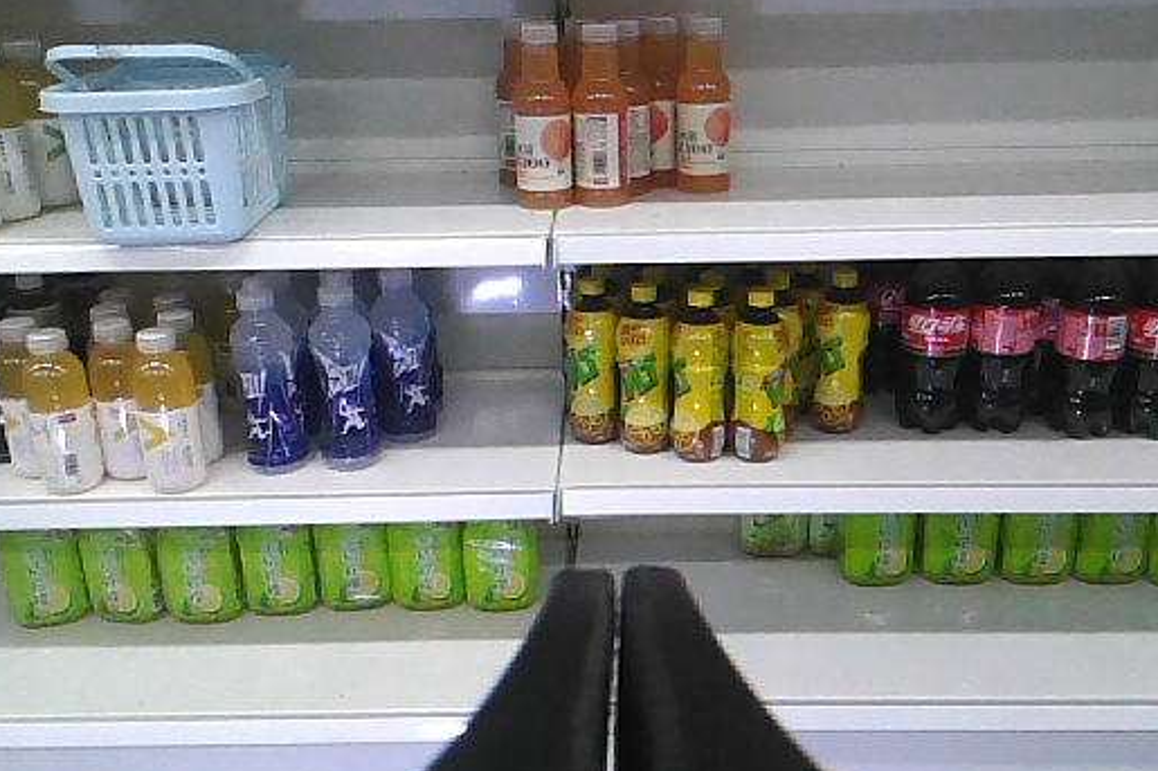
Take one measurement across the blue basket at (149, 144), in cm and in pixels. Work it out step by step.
Real span ≈ 24.6 cm
Opposite edges: (64, 144), (286, 144)
Span in pixels = 286 - 64 = 222 px
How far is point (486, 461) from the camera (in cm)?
118.3
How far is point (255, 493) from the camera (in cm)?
126.7
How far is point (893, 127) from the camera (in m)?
1.309
